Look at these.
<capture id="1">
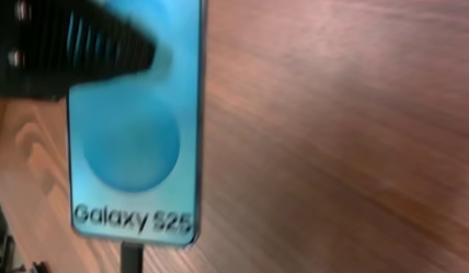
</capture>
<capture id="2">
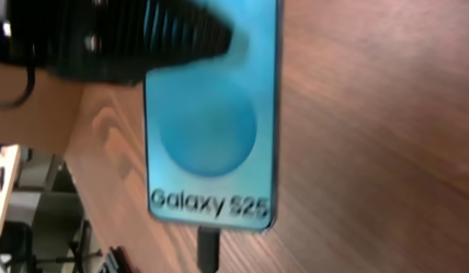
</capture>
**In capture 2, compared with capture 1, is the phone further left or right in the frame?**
right

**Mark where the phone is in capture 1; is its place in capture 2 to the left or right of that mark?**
right

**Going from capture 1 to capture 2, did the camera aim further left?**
yes

